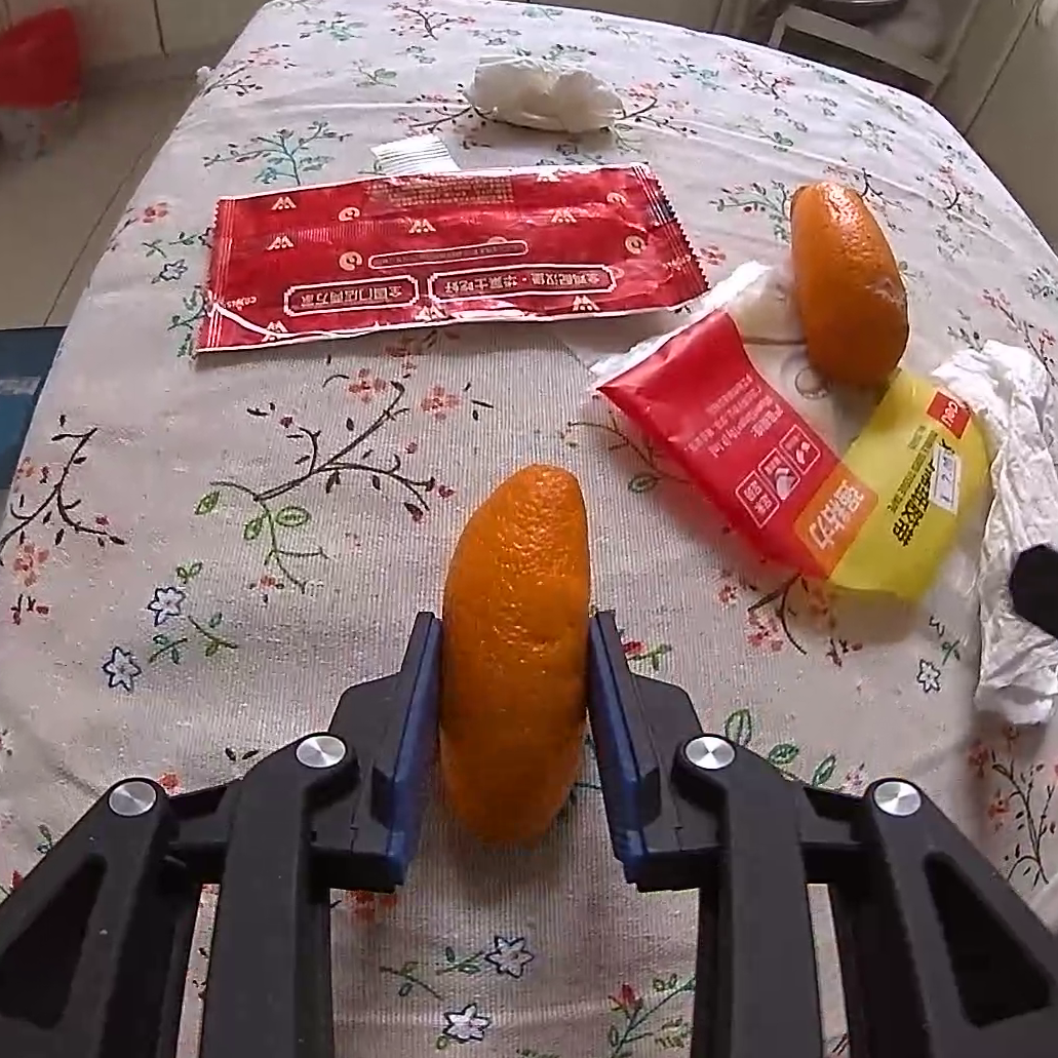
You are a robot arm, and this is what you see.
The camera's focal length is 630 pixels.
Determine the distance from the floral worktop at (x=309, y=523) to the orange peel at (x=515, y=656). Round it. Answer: roughly 6 centimeters
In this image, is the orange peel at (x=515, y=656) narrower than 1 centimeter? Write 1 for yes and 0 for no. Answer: 0
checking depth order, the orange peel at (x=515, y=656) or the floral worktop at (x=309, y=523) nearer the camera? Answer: the orange peel
